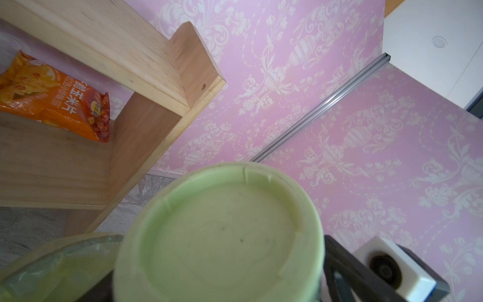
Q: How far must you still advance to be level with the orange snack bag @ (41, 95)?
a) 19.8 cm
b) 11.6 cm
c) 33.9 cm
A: a
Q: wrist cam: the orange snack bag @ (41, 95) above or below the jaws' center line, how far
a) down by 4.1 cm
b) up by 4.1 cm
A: b
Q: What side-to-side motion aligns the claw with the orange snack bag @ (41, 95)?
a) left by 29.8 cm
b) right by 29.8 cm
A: a
